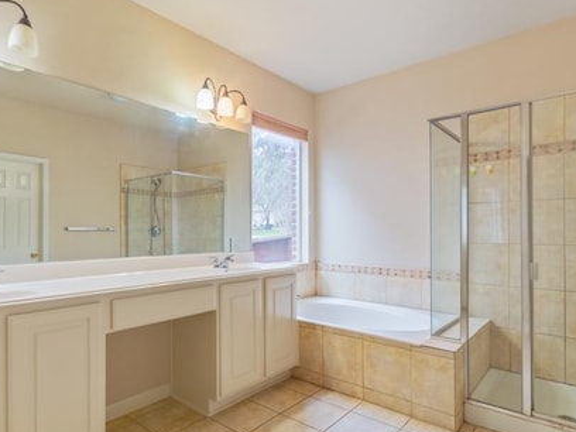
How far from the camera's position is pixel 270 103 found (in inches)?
125

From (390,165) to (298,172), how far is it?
0.90 m

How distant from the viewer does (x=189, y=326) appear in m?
2.17

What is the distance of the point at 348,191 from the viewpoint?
3.41m

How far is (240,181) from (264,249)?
725 millimetres

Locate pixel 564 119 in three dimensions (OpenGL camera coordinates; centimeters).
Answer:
(178, 62, -245)

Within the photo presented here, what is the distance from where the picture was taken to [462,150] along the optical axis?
2346 millimetres

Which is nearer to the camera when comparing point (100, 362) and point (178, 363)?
point (100, 362)

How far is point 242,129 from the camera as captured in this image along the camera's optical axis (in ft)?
9.42

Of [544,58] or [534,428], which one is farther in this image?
[544,58]

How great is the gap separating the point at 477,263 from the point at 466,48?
5.29 feet

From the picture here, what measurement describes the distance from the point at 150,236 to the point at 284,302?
988 mm

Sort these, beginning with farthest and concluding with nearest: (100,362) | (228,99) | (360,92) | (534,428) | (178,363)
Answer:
(360,92) > (228,99) > (178,363) > (534,428) > (100,362)

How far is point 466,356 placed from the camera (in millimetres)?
2121

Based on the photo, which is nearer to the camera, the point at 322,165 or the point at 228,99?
the point at 228,99

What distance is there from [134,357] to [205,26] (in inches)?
86.5

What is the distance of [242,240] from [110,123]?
4.15ft

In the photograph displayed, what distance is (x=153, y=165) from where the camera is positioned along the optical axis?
7.43 ft

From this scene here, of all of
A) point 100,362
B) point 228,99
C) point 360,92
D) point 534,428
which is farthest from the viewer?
point 360,92

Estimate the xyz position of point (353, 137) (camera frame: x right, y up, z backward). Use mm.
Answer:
(598, 716, -3401)

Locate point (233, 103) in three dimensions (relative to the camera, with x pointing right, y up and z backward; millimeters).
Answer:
(-424, 853, -2785)

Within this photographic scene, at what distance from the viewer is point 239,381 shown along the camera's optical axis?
6.89 ft

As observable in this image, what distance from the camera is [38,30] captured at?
1775 millimetres
